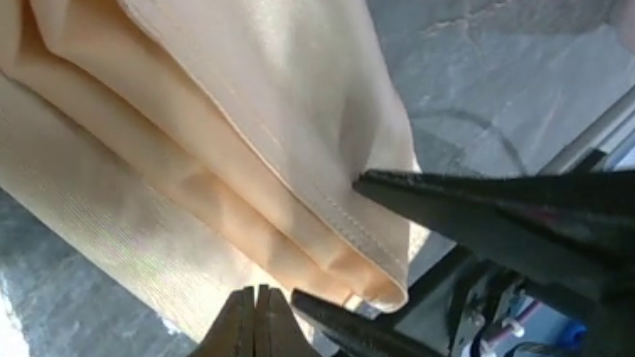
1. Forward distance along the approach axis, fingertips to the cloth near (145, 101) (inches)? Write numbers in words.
one inch
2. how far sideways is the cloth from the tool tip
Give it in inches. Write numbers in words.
one inch left
